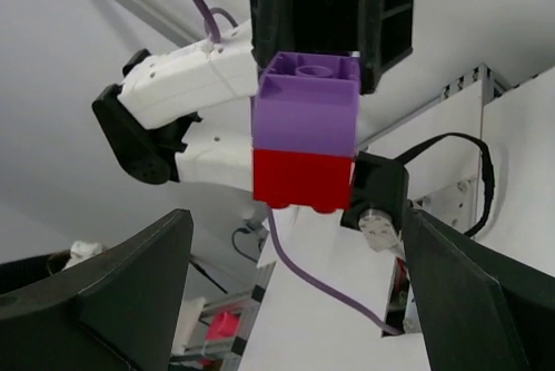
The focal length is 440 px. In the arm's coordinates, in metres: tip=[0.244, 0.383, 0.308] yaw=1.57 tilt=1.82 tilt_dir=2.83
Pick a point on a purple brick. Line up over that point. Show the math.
Purple brick: at (305, 110)
Spot straight below the gripper: (296, 219)
Offset right in the image ≈ 0.031 m
Offset up in the image ≈ 0.000 m
Image right, in the arm's axes = (cos(yaw), sin(yaw)) = (cos(1.57), sin(1.57)) = (0.001, 1.000)
Image up, in the arm's axes = (-sin(yaw), cos(yaw)) = (-1.000, 0.001)
Move = offset right · image right + offset up · image up = 0.031 · (0.001, 1.000) + 0.000 · (-1.000, 0.001) = (0.000, 0.031) m
Target = tip + move = (0.244, 0.383) + (0.000, 0.031) = (0.244, 0.414) m
Length of the move = √(0.000² + 0.031²) = 0.031 m
Lined up before the move (within 0.02 m)? 0.031 ≥ 0.02, so no
